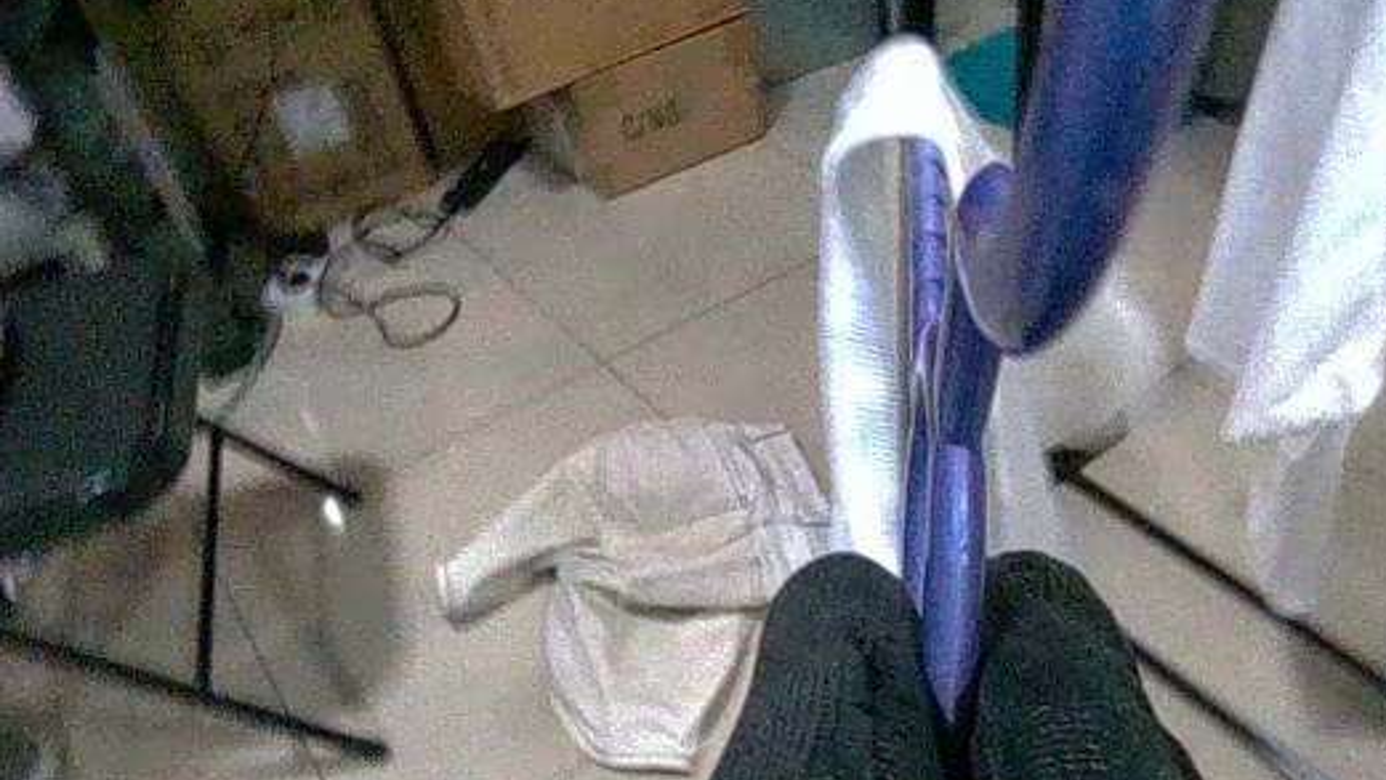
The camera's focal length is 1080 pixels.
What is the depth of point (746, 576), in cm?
109.3
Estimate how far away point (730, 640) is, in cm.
106.0
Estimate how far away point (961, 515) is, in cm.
8.4
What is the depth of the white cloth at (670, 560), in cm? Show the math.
True size ≈ 38.2 cm
Edges: (552, 681), (792, 436)
Size in the image = √((792 - 552)² + (681 - 436)²) = 343 px
Depth = focal length × true size / size in the image = 1080 × 38.2 / 343 = 120.3 cm
